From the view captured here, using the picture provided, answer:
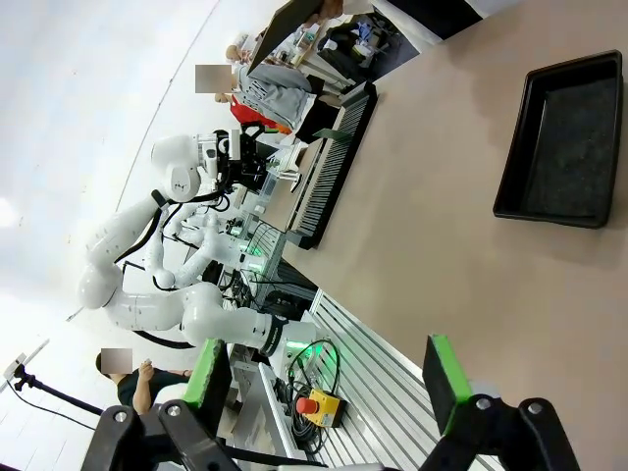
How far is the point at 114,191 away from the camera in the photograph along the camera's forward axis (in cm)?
452.3

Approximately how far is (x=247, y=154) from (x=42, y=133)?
5045mm

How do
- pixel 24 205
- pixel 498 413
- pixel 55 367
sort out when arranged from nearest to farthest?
pixel 498 413 < pixel 55 367 < pixel 24 205

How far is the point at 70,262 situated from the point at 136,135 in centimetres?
216.6

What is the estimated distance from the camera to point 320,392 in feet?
2.63

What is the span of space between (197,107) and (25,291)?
3.67 metres

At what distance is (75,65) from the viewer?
150.42 inches

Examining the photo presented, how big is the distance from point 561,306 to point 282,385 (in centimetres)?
96.8

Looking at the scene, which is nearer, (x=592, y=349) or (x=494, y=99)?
(x=592, y=349)

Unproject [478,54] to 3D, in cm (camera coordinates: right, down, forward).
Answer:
(28.3, -32.8, 50.7)

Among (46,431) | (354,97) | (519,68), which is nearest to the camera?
(519,68)

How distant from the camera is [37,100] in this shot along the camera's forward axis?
3.73m

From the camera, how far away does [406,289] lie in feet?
1.62

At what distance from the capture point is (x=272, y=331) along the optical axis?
1.01m

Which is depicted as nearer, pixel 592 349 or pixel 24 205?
pixel 592 349

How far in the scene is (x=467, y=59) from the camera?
0.54m

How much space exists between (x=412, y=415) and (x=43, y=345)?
4.07 m

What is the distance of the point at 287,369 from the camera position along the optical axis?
3.296ft

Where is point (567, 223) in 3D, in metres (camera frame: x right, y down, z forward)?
(0.215, -0.017, 0.248)

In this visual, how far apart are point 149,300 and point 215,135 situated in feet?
1.62

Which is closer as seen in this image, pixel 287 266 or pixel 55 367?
pixel 287 266

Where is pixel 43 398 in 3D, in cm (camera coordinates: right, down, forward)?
(-242.3, 138.5, 225.3)

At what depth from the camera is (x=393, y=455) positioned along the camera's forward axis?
0.56 meters
